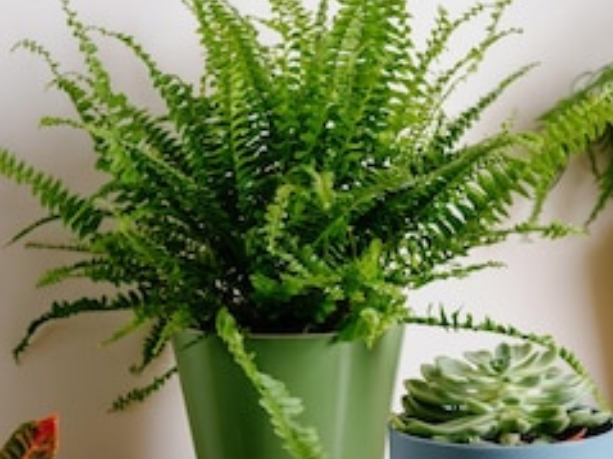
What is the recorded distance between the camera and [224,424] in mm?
1244

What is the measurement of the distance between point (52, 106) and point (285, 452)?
12.3 inches

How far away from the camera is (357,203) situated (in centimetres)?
120

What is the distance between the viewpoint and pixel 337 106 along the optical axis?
1223 millimetres

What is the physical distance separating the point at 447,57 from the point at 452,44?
1 cm

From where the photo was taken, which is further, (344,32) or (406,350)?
(406,350)

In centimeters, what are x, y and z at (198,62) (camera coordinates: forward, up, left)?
(142, 12, 8)

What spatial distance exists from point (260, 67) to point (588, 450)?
1.11 feet

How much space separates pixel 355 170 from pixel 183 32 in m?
0.23

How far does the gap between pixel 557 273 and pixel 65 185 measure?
0.39m

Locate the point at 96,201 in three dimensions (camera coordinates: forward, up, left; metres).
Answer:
(1.38, 0.02, 0.14)

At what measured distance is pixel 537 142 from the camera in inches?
49.0

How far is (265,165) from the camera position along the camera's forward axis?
4.08ft

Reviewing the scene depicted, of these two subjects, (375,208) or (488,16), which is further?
(488,16)

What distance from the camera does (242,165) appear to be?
1.21m

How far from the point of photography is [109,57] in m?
1.40

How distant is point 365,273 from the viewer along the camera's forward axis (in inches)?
46.8

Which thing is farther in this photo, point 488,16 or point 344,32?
point 488,16

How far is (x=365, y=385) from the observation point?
4.09 feet

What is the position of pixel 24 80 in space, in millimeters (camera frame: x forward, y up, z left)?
(1377, 101, 191)

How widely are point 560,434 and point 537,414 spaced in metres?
0.02
